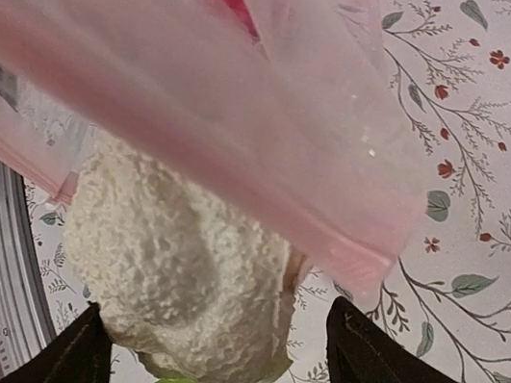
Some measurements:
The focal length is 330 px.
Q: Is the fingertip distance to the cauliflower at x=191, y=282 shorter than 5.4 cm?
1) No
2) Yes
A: 2) Yes
